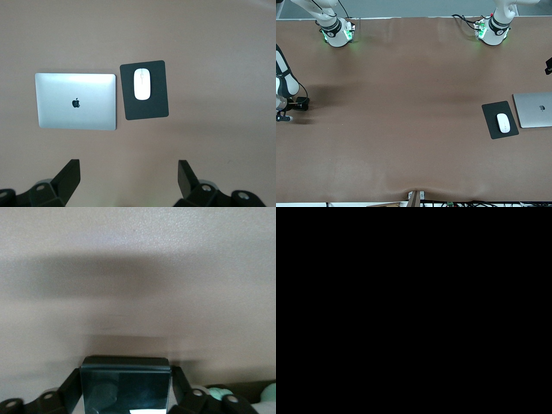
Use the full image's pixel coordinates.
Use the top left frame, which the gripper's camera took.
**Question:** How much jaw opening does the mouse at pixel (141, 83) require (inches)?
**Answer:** About 2.3 inches.

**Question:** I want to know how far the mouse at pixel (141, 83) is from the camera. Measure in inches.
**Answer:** About 23.5 inches.

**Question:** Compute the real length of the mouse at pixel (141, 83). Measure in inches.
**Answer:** About 4.4 inches.

